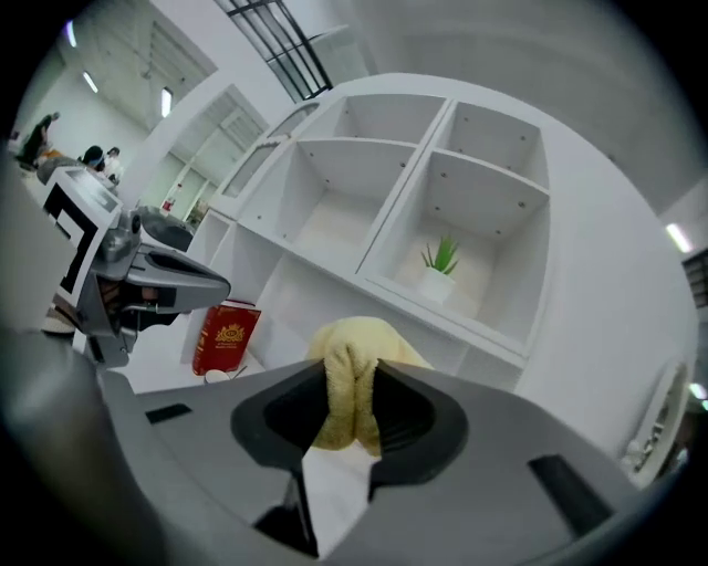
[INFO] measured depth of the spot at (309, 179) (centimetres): 55.3
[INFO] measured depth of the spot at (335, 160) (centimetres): 45.5
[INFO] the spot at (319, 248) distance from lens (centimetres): 59.7
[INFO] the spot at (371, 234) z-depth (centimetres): 26.9
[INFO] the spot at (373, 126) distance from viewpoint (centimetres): 54.4
